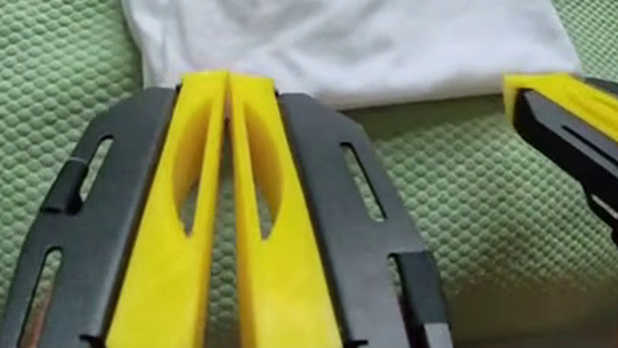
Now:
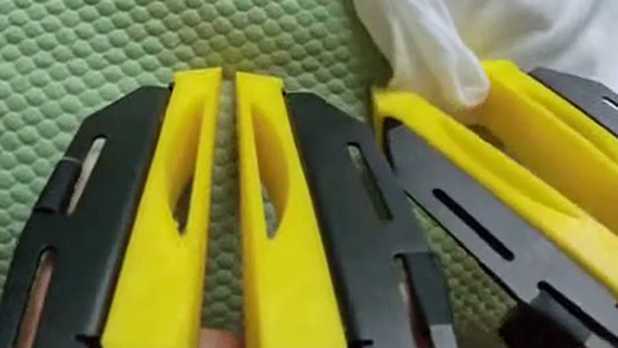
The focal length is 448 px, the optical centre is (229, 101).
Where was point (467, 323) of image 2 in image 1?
hidden
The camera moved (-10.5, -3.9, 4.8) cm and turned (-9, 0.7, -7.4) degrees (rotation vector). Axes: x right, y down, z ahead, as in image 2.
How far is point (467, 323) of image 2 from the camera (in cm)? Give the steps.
In image 1: hidden, so can't triangulate
Estimated depth ≈ 18.7 cm
